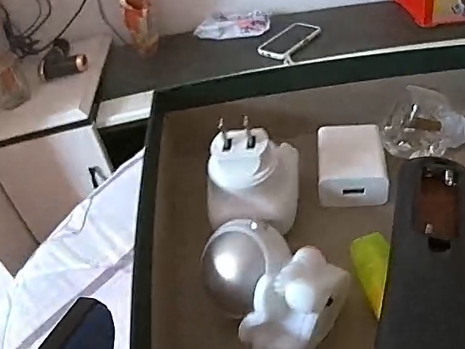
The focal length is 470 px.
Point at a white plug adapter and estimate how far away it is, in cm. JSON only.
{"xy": [250, 176], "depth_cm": 22.9}
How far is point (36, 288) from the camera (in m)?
0.234
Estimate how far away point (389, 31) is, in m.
1.099
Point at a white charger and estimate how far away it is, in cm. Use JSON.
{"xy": [352, 165], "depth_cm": 26.0}
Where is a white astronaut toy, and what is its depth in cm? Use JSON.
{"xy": [268, 289], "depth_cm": 18.4}
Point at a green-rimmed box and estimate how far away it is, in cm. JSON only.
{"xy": [143, 274], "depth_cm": 18.8}
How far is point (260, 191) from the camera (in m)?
0.233
